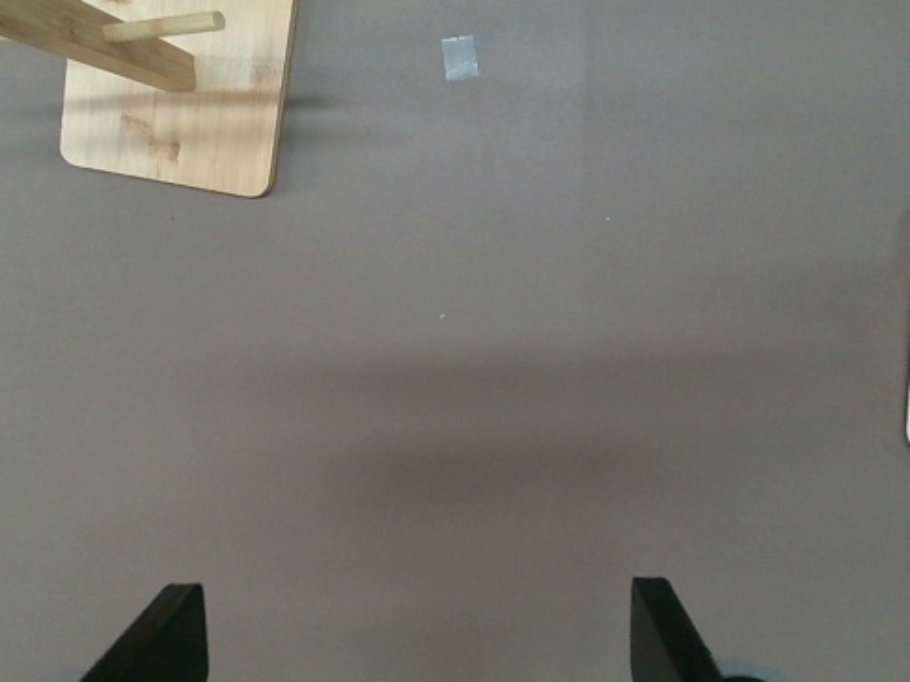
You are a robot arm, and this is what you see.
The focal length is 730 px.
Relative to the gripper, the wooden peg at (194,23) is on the left.
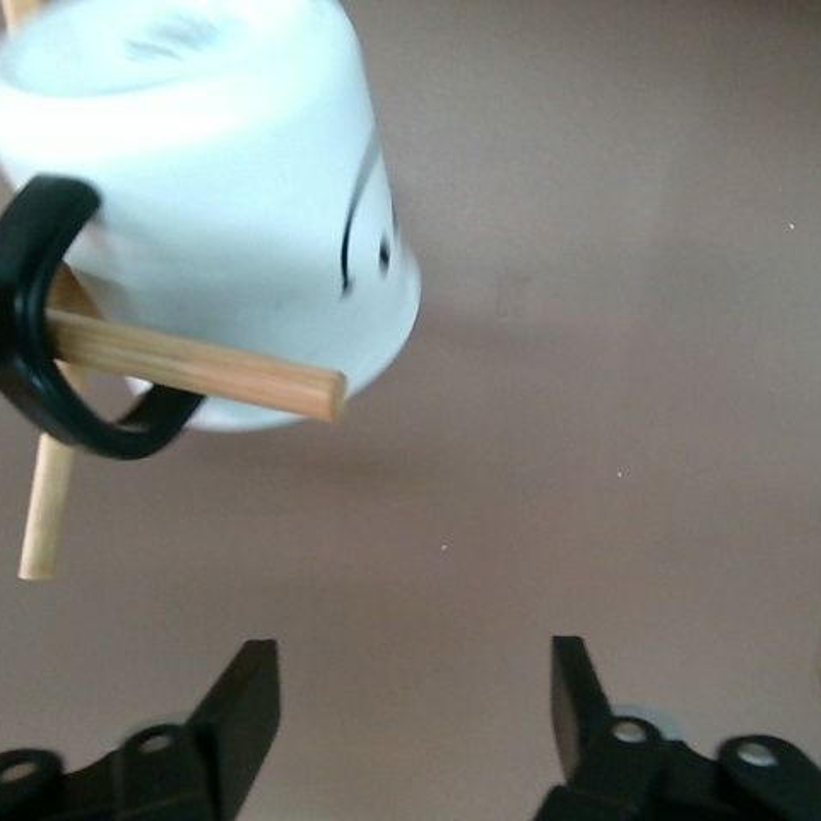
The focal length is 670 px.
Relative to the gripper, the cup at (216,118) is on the left.
